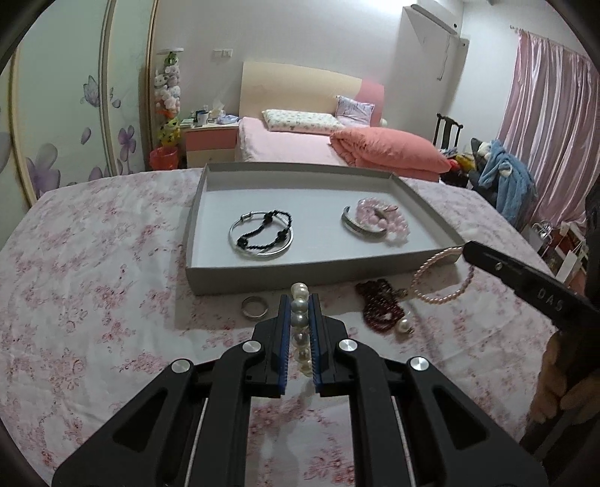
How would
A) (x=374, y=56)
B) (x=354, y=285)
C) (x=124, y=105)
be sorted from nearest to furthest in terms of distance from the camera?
(x=354, y=285) → (x=124, y=105) → (x=374, y=56)

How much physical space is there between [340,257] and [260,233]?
0.301 feet

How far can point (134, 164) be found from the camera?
145.4 cm

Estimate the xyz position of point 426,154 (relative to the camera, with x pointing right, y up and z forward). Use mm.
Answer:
(793, 555, 1210)

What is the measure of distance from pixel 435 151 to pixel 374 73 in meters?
1.386

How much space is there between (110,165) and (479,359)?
5.806ft

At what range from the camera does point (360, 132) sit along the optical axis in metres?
1.250

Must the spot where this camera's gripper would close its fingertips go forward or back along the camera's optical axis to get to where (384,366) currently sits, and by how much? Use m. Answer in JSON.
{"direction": "back", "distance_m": 0.064}

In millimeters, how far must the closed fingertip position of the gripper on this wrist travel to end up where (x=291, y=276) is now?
60

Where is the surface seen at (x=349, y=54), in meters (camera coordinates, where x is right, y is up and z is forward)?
(0.505, 1.894, 1.706)

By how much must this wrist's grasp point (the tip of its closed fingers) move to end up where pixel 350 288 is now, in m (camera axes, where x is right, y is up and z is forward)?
(0.049, -0.008, 0.083)

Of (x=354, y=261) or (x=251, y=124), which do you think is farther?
(x=251, y=124)

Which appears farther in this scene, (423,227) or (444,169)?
(444,169)

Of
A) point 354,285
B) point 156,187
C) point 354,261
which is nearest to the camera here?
point 354,261

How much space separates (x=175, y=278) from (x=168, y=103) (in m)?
1.987

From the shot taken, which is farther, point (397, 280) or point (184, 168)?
point (184, 168)

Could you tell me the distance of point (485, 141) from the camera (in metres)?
1.840

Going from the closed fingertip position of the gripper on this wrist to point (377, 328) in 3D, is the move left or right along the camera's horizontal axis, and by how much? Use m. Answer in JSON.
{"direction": "right", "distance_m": 0.068}

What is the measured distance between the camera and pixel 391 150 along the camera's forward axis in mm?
1162

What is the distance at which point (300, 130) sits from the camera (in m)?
1.688

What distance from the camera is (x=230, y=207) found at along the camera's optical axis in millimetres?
285

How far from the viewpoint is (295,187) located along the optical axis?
0.346 metres

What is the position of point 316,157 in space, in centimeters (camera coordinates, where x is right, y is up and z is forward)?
(10.5, 52.5, 133.9)

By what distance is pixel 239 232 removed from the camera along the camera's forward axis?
24.9 cm

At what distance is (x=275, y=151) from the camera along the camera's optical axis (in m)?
1.315

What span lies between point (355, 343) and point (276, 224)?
0.208 meters

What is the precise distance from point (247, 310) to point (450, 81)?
3574 mm
